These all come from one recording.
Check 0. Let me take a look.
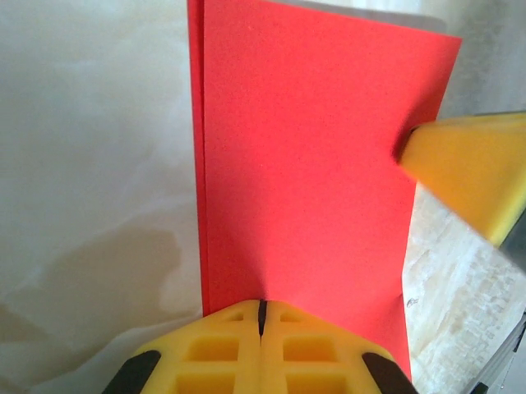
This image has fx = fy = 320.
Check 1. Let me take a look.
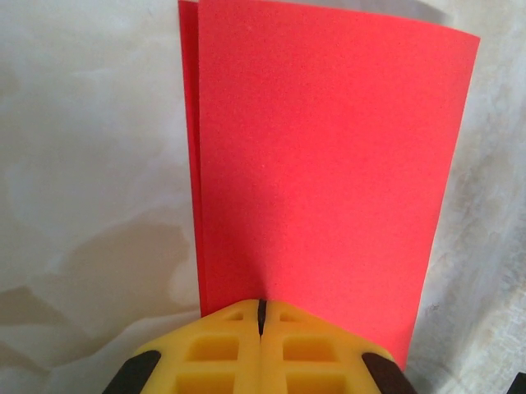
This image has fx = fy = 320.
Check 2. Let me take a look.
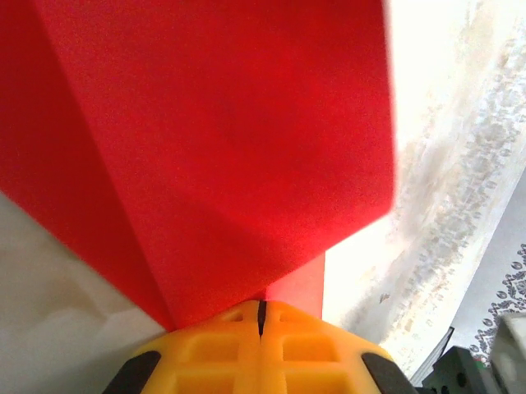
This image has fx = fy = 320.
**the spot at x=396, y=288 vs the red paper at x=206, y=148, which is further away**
The spot at x=396, y=288.

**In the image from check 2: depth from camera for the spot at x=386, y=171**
4.9 inches.

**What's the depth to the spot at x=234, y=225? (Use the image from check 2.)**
2.9 inches.

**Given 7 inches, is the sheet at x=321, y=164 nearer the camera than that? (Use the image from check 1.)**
Yes.

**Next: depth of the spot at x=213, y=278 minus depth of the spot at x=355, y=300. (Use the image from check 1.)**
-1.5 inches.

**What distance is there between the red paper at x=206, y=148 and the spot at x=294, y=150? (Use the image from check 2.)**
1.0 inches.

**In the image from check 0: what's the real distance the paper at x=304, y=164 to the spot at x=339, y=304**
2.4 inches.

